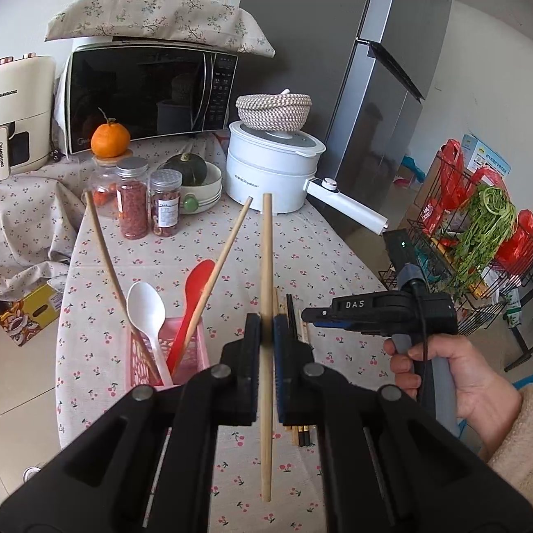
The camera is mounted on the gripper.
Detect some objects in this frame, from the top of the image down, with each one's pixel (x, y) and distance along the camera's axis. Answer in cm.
- black microwave: [152, 89], 44.8 cm
- woven basket: [288, 112], 46.8 cm
- orange fruit: [111, 139], 36.9 cm
- white electric pot: [283, 165], 49.9 cm
- dark green pumpkin: [193, 168], 49.1 cm
- glass jar: [131, 172], 34.5 cm
- glass jar: [102, 182], 41.9 cm
- glass jar: [165, 185], 38.9 cm
- red spoon: [195, 282], 22.5 cm
- white spoon: [146, 310], 20.5 cm
- pink plastic basket: [133, 360], 19.1 cm

